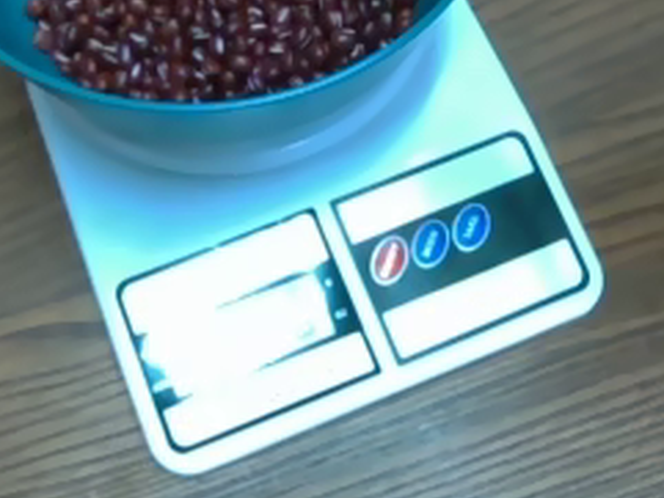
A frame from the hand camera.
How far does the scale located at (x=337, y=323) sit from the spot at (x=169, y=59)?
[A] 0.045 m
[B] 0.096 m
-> [B] 0.096 m
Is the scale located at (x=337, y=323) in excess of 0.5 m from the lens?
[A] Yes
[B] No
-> [B] No
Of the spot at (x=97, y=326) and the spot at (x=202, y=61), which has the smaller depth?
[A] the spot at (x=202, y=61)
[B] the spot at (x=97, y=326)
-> [A] the spot at (x=202, y=61)
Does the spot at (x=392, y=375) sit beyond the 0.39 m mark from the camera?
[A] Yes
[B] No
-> [B] No
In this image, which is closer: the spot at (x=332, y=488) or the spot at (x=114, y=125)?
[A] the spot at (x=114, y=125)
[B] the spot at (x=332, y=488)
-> [A] the spot at (x=114, y=125)
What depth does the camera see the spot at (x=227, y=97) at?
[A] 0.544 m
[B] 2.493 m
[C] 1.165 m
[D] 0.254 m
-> [D] 0.254 m
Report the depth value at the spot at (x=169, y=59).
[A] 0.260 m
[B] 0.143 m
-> [A] 0.260 m
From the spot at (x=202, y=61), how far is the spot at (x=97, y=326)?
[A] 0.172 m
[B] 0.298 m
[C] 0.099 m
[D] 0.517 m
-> [C] 0.099 m
